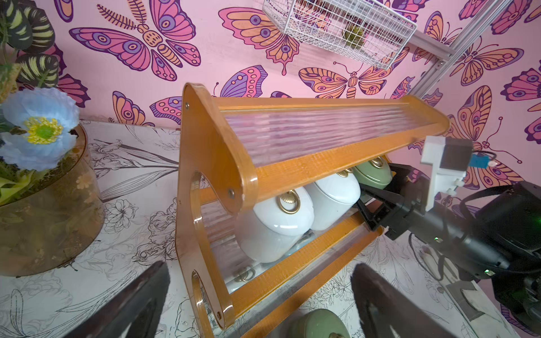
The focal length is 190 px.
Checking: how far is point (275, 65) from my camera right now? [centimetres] 52.9 cm.
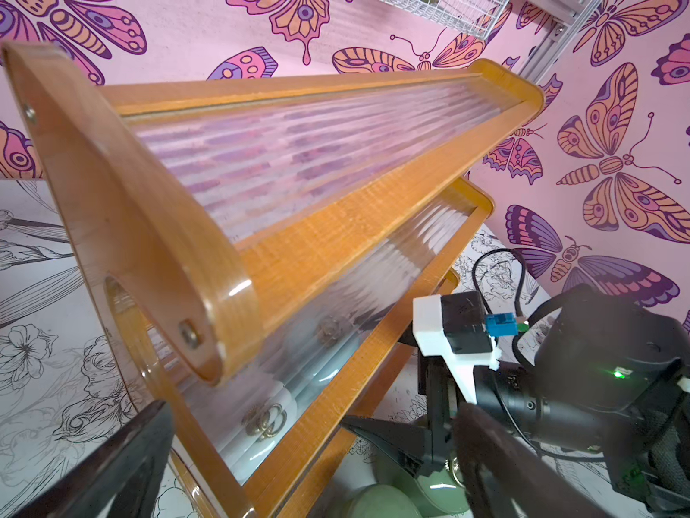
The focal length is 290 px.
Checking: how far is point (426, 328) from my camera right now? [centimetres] 20.9 cm.
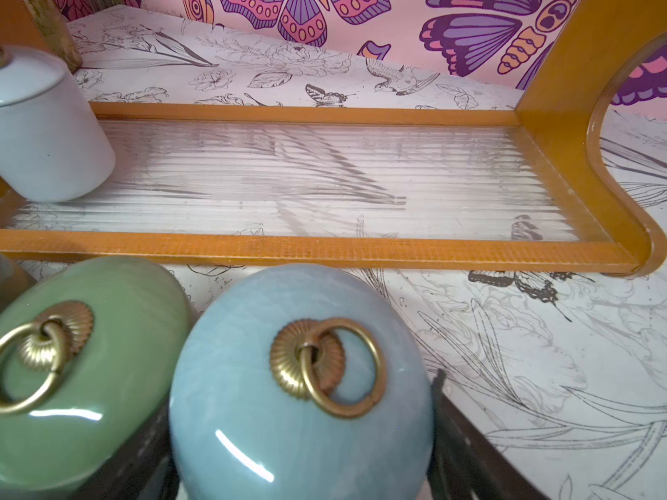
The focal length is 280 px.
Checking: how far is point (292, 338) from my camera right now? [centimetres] 7.6 cm.
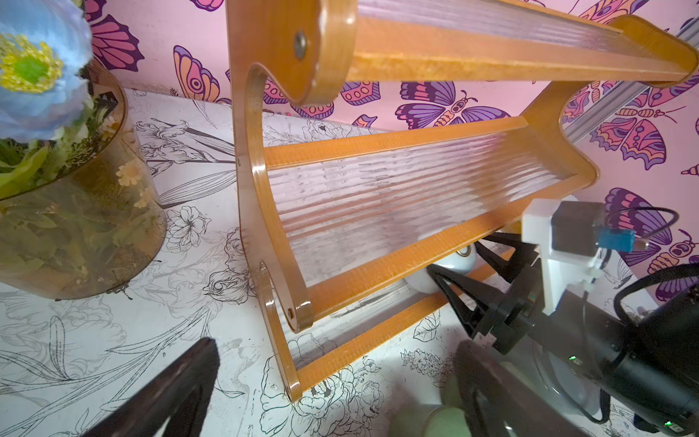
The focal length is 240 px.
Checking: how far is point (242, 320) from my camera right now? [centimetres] 28.9 cm.
